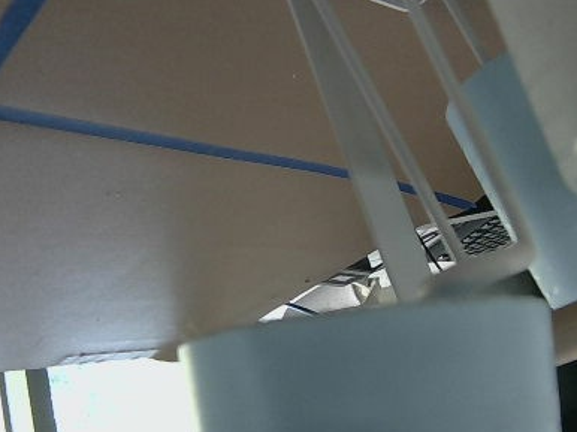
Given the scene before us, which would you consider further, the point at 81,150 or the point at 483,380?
the point at 81,150

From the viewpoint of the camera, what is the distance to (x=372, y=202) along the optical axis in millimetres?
218

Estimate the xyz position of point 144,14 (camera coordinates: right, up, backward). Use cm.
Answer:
(-5.6, 7.9, -27.6)

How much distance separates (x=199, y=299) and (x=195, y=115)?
1.018ft

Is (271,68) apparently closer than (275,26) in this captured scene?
No

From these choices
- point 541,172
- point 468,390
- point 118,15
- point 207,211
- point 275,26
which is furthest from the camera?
point 207,211

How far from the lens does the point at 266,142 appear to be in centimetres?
39.7

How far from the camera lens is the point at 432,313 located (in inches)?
3.72

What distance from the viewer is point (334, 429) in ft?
0.304

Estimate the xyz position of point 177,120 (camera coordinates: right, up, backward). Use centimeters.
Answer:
(-5.5, 4.8, -35.0)

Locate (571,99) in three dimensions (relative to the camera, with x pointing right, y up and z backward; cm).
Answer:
(4.6, 1.9, -10.9)

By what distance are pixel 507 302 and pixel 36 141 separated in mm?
283

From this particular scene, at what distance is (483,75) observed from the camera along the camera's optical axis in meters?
0.228

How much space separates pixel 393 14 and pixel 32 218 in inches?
9.20

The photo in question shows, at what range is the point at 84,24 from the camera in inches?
10.74

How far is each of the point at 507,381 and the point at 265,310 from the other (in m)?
0.638

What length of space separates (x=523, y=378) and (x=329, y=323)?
0.032 meters

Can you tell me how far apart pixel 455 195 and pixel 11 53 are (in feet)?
1.240

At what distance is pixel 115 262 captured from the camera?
1.634 ft

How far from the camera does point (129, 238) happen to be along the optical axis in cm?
46.5

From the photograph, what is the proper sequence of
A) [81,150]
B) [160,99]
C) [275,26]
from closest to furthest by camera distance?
[275,26] → [160,99] → [81,150]

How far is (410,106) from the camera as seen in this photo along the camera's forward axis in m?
0.404

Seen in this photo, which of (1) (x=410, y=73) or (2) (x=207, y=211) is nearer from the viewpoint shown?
(1) (x=410, y=73)
